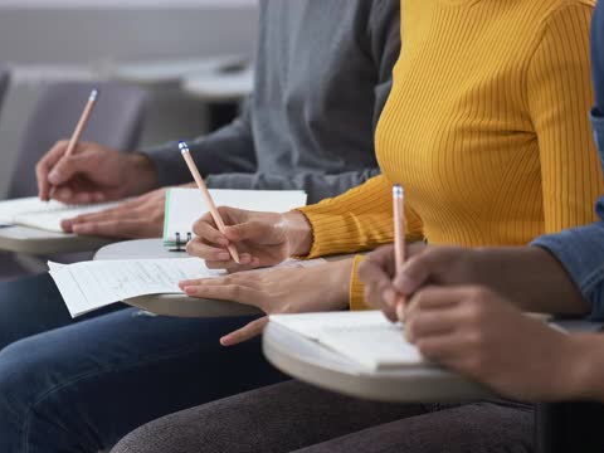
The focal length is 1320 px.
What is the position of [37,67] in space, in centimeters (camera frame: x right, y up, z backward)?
(-110, 66, -546)

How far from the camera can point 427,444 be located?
146 centimetres

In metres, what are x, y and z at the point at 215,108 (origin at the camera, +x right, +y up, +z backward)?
(-0.35, 0.48, -5.42)

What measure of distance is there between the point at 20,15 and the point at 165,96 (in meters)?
0.69

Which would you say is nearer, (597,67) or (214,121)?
(597,67)

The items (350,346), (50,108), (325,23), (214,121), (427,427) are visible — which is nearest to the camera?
(350,346)

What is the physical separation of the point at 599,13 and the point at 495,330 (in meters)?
0.44

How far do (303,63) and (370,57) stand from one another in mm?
133

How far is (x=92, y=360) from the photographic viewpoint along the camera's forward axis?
1862 millimetres

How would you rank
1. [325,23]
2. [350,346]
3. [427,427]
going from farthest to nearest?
[325,23] → [427,427] → [350,346]

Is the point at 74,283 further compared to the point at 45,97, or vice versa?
the point at 45,97

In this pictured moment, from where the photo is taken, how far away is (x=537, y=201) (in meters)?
1.58

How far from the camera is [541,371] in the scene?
1.08 metres

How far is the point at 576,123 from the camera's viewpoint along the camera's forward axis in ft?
4.79

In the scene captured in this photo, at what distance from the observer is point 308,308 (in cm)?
154

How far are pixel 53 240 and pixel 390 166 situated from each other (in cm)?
61

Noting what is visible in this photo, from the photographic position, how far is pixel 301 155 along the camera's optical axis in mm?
2221

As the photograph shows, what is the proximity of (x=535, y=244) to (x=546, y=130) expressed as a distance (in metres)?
0.21

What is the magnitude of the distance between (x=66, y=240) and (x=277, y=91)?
0.48m

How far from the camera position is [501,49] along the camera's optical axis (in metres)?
1.56

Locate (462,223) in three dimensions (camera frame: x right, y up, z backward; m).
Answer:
(0.20, 0.00, -1.65)

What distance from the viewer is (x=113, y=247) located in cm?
192

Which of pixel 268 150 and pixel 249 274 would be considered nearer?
pixel 249 274
